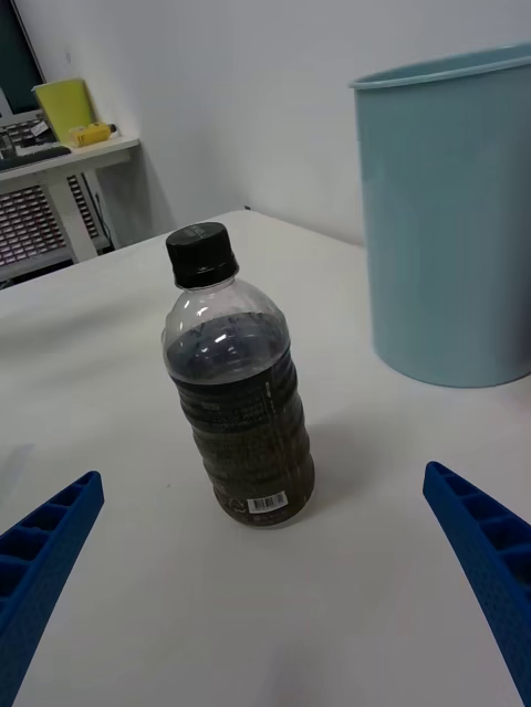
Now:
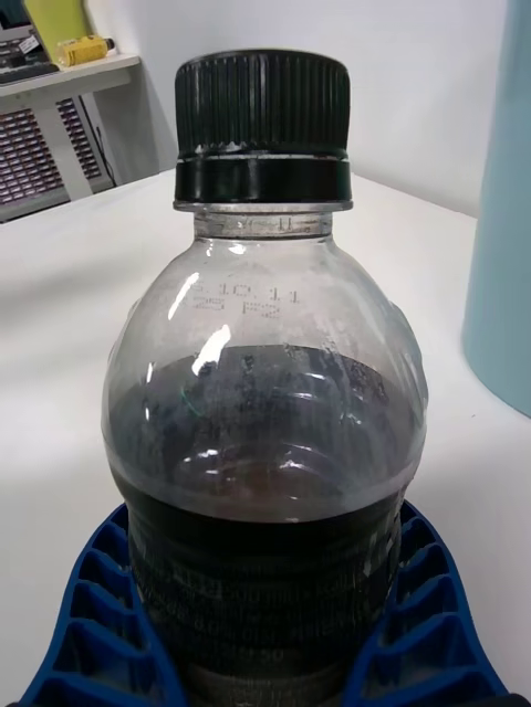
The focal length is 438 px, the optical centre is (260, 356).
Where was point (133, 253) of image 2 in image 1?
[144, 296]
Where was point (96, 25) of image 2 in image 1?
[99, 112]
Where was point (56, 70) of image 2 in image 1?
[68, 152]
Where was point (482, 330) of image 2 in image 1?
[376, 328]
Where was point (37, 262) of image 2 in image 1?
[68, 305]
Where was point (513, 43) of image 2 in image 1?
[359, 172]
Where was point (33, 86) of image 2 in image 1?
[49, 166]
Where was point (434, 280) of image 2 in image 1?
[360, 304]
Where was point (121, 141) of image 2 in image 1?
[119, 207]
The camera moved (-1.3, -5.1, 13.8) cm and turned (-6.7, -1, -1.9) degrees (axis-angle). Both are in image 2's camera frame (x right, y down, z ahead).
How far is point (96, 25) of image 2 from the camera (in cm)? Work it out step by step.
In image 1: (99, 112)
Lens distortion: too large to triangulate
Depth by eye ~ 152.5 cm
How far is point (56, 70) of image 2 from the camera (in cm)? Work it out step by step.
In image 1: (68, 152)
Lens distortion: too large to triangulate
Depth by eye ~ 122.4 cm
